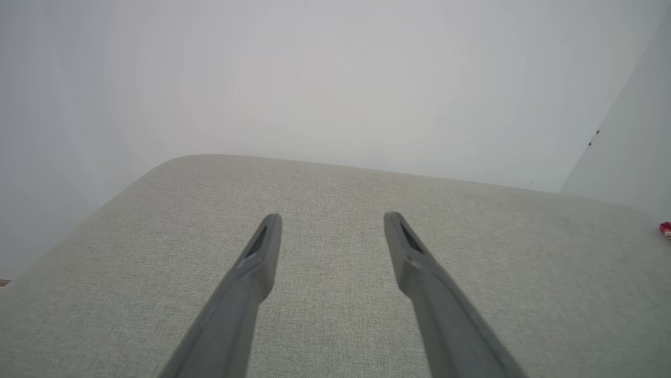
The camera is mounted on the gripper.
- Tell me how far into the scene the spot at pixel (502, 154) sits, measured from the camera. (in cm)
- 68.5 cm
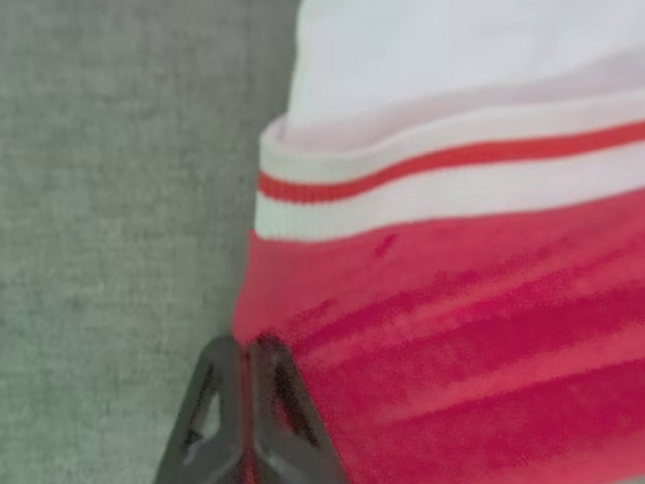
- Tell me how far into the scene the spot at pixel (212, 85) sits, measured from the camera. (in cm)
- 11.1 cm
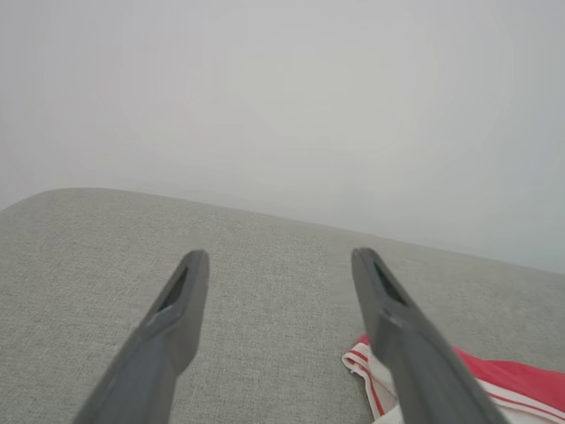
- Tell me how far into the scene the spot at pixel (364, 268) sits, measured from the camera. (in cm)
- 9.6 cm
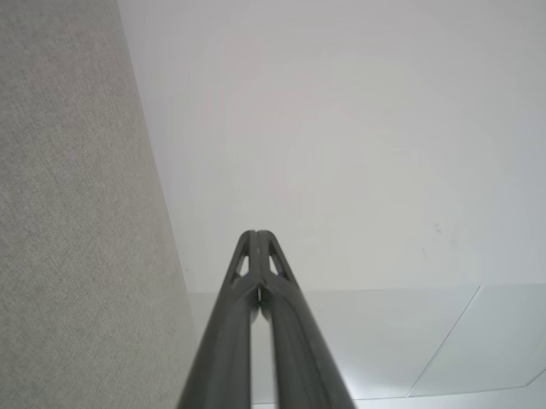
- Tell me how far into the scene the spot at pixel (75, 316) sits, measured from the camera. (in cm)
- 20.3 cm
